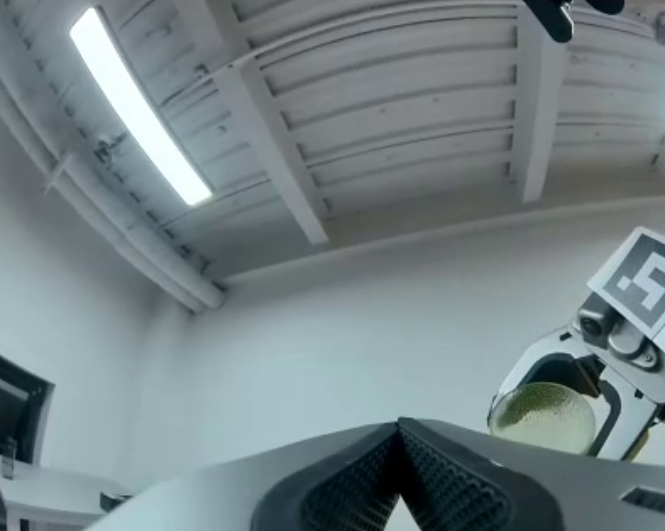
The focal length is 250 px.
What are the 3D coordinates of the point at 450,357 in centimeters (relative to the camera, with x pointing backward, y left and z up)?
(-106.1, -54.5, -44.0)

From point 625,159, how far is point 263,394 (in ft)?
9.37

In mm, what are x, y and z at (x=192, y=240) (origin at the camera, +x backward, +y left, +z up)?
(-2036, 1126, 203)

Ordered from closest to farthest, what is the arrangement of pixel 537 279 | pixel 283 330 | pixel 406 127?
pixel 537 279, pixel 406 127, pixel 283 330

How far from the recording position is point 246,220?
184.5 centimetres

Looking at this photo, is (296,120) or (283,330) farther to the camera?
(283,330)

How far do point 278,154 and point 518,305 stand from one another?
4.635ft

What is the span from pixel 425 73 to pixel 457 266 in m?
1.03

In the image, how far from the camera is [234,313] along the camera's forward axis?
73.62 inches

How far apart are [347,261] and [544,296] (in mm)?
1197

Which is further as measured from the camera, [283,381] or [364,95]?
[283,381]

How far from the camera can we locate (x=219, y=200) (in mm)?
1738

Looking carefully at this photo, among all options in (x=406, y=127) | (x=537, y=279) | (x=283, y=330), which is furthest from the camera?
(x=283, y=330)

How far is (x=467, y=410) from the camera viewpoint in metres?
0.88

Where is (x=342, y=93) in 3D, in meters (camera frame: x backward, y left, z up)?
(-1.175, -0.012, 0.856)

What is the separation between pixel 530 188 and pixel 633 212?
881 millimetres

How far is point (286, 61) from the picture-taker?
1.09 meters

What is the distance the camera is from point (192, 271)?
5.510 ft

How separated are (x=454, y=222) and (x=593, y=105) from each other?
113.4 cm

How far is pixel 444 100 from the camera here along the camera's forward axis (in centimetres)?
110.6

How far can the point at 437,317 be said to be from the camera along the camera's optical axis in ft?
3.97

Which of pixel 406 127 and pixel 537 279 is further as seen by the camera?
pixel 406 127

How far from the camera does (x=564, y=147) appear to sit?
1092 mm
